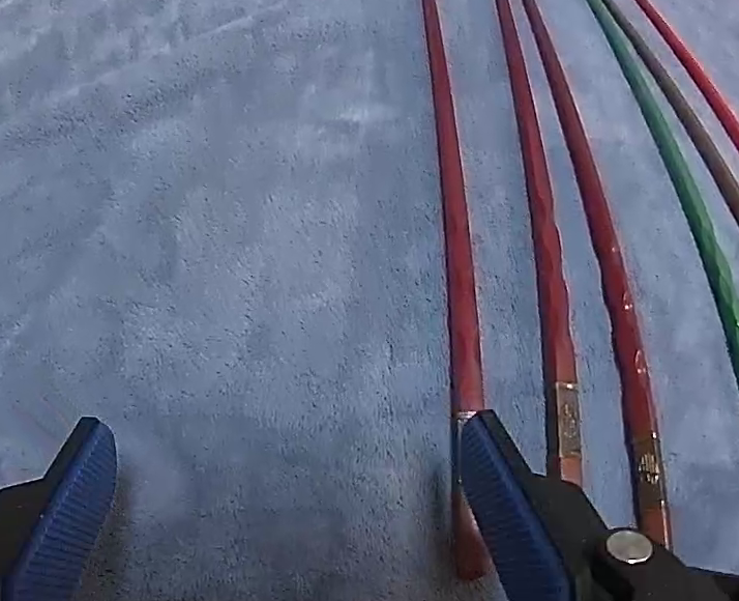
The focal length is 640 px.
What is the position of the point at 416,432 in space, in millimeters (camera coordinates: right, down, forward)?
(12, 33, 155)

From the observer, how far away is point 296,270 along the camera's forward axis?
6.82 inches

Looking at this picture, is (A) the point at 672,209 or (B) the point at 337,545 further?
(A) the point at 672,209

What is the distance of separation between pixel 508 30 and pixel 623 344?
135mm

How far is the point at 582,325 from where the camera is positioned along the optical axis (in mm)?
174

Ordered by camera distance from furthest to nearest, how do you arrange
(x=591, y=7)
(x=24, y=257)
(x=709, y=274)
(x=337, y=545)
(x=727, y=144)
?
(x=591, y=7) > (x=727, y=144) > (x=709, y=274) > (x=24, y=257) > (x=337, y=545)

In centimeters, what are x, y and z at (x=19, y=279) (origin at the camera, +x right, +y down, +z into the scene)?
(-9.9, -0.5, 16.2)

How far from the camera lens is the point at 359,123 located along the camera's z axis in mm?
201

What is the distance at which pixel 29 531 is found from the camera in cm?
7.7

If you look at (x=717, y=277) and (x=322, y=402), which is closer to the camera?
(x=322, y=402)

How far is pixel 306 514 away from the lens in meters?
0.142

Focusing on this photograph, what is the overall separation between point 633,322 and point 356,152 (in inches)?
3.89

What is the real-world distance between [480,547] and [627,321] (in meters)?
0.076

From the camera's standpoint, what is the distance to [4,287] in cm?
16.0

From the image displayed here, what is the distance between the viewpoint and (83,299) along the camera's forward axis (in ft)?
0.530

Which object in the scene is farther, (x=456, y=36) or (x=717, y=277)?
(x=456, y=36)

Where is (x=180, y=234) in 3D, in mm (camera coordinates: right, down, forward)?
(-53, -18, 174)

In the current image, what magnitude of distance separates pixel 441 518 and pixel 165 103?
6.09 inches

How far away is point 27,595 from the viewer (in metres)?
0.069

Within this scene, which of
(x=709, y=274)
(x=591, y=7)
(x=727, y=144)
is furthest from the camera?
(x=591, y=7)

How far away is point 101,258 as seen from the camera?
0.551ft

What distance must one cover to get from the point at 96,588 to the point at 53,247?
0.097 metres

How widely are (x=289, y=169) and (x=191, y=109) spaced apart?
42 mm
